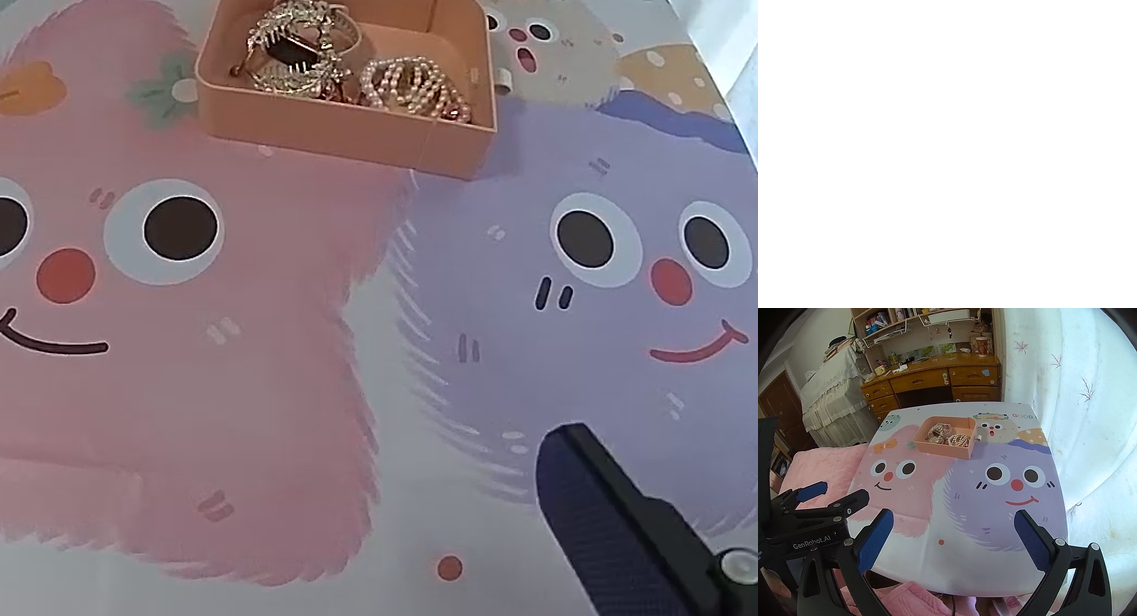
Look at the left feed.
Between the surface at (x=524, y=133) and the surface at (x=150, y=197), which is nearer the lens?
the surface at (x=150, y=197)
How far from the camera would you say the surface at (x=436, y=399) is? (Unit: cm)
about 34.7 cm
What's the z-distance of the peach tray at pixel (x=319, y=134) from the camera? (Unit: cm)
about 38.2 cm
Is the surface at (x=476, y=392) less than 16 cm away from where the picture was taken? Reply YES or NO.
NO
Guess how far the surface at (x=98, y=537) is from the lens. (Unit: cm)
about 28.6 cm
